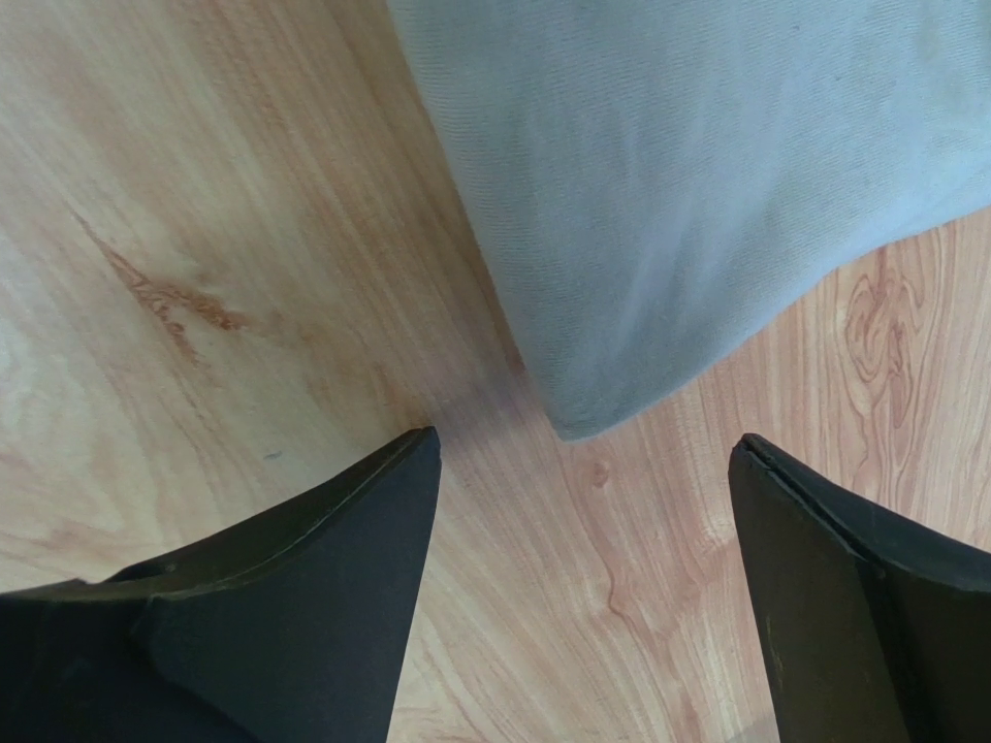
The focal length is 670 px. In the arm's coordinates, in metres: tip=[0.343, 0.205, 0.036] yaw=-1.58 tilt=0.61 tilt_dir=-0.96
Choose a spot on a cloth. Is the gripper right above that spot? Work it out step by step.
Cloth: pixel (701, 146)
Going straight down, the gripper lands at: (561, 423)
Error right in the image ~ 0.034 m
Error up in the image ~ 0.059 m
Image right, in the arm's axes = (cos(yaw), sin(yaw)) = (cos(-1.58), sin(-1.58)) = (-0.009, -1.000)
Image up, in the arm's axes = (-sin(yaw), cos(yaw)) = (1.000, -0.009)
Move = error right * image right + error up * image up = 0.034 * (-0.009, -1.000) + 0.059 * (1.000, -0.009) = (0.059, -0.035) m
Target = tip + move = (0.343, 0.205) + (0.059, -0.035) = (0.402, 0.170) m
Length of the move = sqrt(0.059**2 + (-0.035)**2) = 0.069 m
Lined up (within 0.02 m)? 0.069 >= 0.02, so no
